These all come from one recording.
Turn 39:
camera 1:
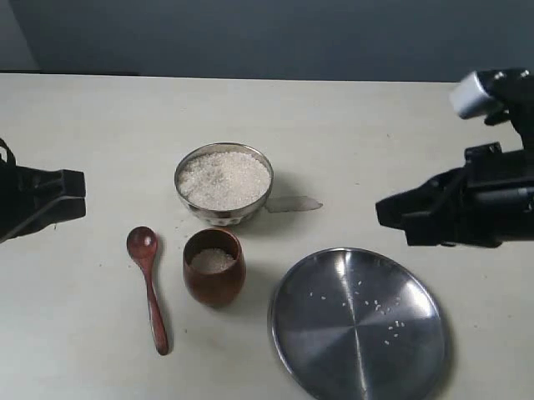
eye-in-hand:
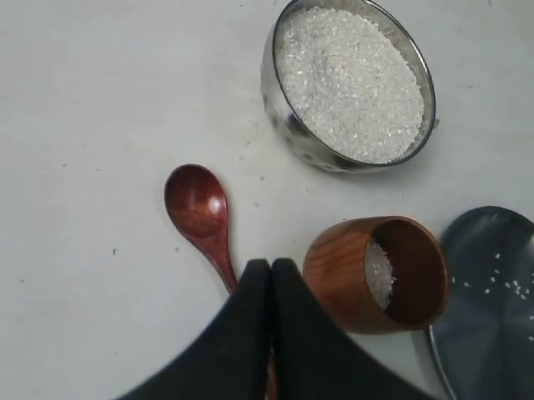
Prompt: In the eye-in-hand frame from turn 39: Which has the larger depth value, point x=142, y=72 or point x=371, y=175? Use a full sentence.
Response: Ranking point x=142, y=72 and point x=371, y=175 by depth, the farther comes out as point x=371, y=175.

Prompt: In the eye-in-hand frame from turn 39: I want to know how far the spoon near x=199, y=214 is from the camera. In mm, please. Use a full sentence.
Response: The camera is separated from the spoon near x=199, y=214 by 276 mm.

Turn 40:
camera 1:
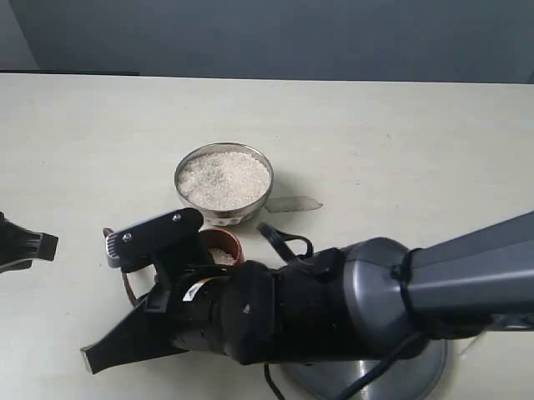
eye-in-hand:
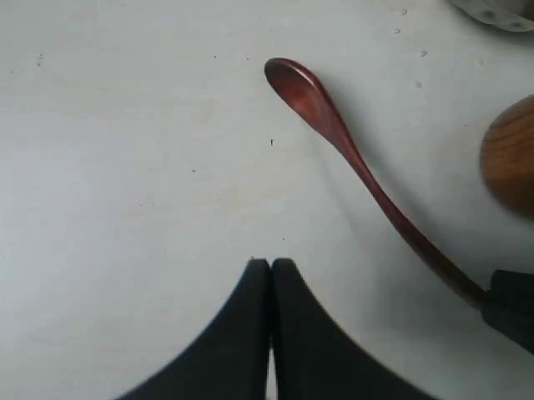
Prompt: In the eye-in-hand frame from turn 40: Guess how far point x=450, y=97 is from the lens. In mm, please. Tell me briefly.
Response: Point x=450, y=97 appears at a camera distance of 264 mm.

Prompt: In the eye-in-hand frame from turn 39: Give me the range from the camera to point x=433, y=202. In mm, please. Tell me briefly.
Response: Point x=433, y=202 is at a depth of 379 mm.

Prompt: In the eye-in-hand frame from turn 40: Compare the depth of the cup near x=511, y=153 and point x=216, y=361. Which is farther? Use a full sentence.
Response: In terms of distance to the camera, between the cup near x=511, y=153 and point x=216, y=361 the larger belongs to the cup near x=511, y=153.

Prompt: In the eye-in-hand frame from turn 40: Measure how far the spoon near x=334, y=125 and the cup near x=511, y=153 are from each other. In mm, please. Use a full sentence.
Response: The spoon near x=334, y=125 and the cup near x=511, y=153 sit about 91 mm from each other.

